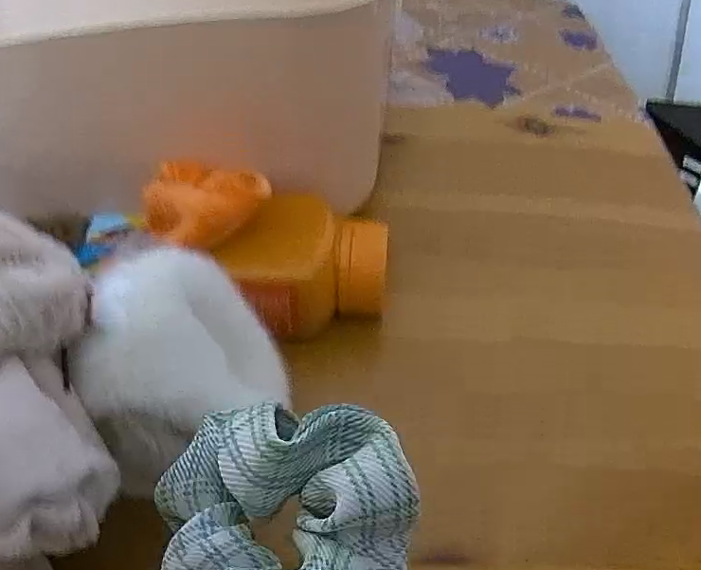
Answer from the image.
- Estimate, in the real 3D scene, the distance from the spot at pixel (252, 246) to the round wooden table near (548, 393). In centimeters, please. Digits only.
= 12.6
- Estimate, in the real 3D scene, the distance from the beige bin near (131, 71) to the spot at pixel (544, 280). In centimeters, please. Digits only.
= 19.1
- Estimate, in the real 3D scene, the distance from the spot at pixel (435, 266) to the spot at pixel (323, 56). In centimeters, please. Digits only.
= 10.9
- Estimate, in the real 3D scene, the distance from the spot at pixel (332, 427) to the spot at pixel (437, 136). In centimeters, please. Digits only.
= 29.0
